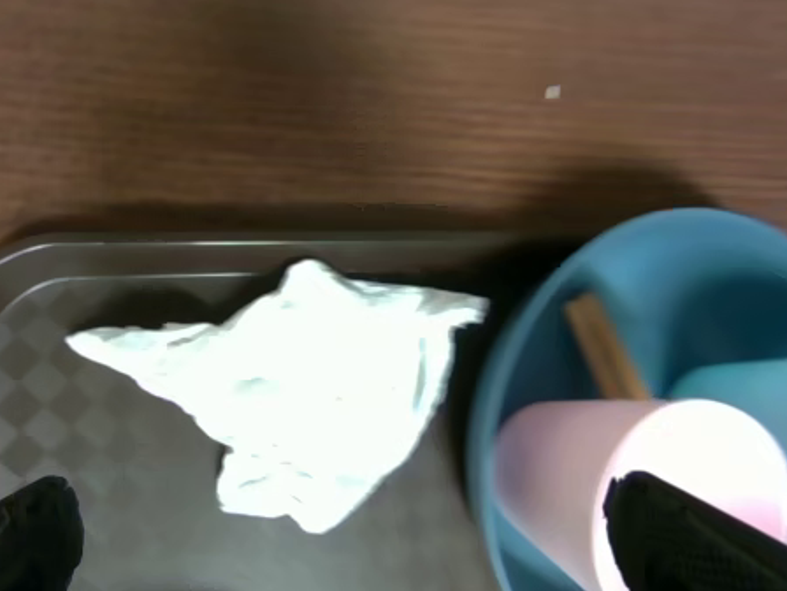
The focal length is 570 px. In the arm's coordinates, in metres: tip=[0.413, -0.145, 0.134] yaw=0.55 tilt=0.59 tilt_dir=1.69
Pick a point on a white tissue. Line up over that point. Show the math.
White tissue: pixel (306, 382)
Going straight down, the gripper lands at: (247, 415)
Error right in the picture ≈ 0.023 m
Error up in the picture ≈ 0.012 m
Picture right, in the arm's axes = (cos(yaw), sin(yaw)) = (cos(0.55), sin(0.55)) = (0.853, 0.523)
Picture up, in the arm's axes = (-sin(yaw), cos(yaw)) = (-0.523, 0.853)
Move = error right * picture right + error up * picture up = 0.023 * (0.853, 0.523) + 0.012 * (-0.523, 0.853) = (0.013, 0.022) m
Target = tip + move = (0.413, -0.145) + (0.013, 0.022) = (0.426, -0.123) m
Distance to move = sqrt(0.013^2 + 0.022^2) = 0.026 m
Lined up before moving (within 0.02 m)? 0.026 >= 0.02, so no
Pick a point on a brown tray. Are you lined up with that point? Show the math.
Brown tray: pixel (32, 415)
Going straight down, the gripper lands at: (247, 415)
Error right in the picture ≈ -0.077 m
Error up in the picture ≈ -0.001 m
Picture right, in the arm's axes = (cos(yaw), sin(yaw)) = (cos(0.55), sin(0.55)) = (0.853, 0.523)
Picture up, in the arm's axes = (-sin(yaw), cos(yaw)) = (-0.523, 0.853)
Move = error right * picture right + error up * picture up = -0.077 * (0.853, 0.523) + (-0.001) * (-0.523, 0.853) = (-0.065, -0.041) m
Target = tip + move = (0.413, -0.145) + (-0.065, -0.041) = (0.348, -0.186) m
Distance to move = sqrt((-0.065)^2 + (-0.041)^2) = 0.077 m
Lined up (within 0.02 m)? 0.077 >= 0.02, so no
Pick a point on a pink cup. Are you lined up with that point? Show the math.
Pink cup: pixel (571, 444)
Going straight down, the gripper lands at: (247, 415)
Error right in the picture ≈ 0.104 m
Error up in the picture ≈ -0.006 m
Picture right, in the arm's axes = (cos(yaw), sin(yaw)) = (cos(0.55), sin(0.55)) = (0.853, 0.523)
Picture up, in the arm's axes = (-sin(yaw), cos(yaw)) = (-0.523, 0.853)
Move = error right * picture right + error up * picture up = 0.104 * (0.853, 0.523) + (-0.006) * (-0.523, 0.853) = (0.092, 0.049) m
Target = tip + move = (0.413, -0.145) + (0.092, 0.049) = (0.505, -0.096) m
Distance to move = sqrt(0.092^2 + 0.049^2) = 0.104 m
Lined up (within 0.02 m)? 0.104 >= 0.02, so no
